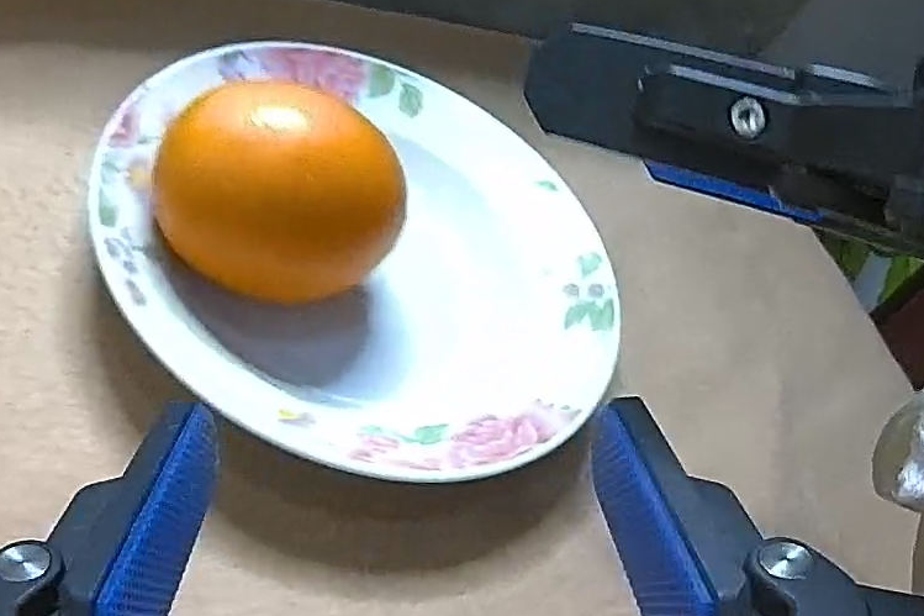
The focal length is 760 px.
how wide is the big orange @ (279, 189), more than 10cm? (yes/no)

no

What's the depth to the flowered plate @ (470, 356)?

24.8cm or so.

